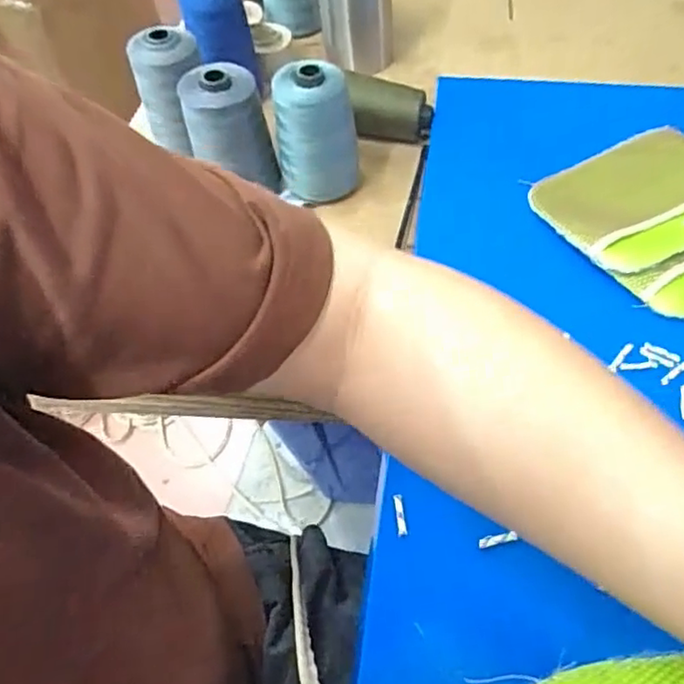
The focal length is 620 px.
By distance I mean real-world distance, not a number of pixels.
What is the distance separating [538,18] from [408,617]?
2.512 ft

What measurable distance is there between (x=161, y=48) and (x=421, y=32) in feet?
1.152

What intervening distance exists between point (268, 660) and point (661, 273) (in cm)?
41.8

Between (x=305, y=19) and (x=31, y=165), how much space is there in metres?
0.681

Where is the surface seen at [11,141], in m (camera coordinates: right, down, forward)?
(-0.091, -0.055, 0.193)

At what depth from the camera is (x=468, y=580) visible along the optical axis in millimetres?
374

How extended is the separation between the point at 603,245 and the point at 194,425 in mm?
1005

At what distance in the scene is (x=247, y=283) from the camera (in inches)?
8.81

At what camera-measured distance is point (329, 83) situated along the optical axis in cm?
55.1

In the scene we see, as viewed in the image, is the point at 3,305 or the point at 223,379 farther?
the point at 223,379

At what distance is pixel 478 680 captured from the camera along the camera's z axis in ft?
1.115

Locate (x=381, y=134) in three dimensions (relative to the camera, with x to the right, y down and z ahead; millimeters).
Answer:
(45, -216, 669)

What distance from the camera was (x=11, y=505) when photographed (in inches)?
9.25

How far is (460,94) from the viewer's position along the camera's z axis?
0.695m

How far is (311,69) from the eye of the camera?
553 mm

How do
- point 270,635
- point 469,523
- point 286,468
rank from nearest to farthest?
point 469,523, point 270,635, point 286,468

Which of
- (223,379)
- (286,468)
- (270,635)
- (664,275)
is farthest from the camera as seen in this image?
(286,468)

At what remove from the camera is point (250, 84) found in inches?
22.10

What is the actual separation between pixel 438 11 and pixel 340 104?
1.185ft

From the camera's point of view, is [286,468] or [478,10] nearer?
[478,10]

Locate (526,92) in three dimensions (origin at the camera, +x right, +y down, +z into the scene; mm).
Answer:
(204, -271, 677)

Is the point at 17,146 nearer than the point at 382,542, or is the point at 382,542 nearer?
the point at 17,146

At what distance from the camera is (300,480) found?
1.265 meters
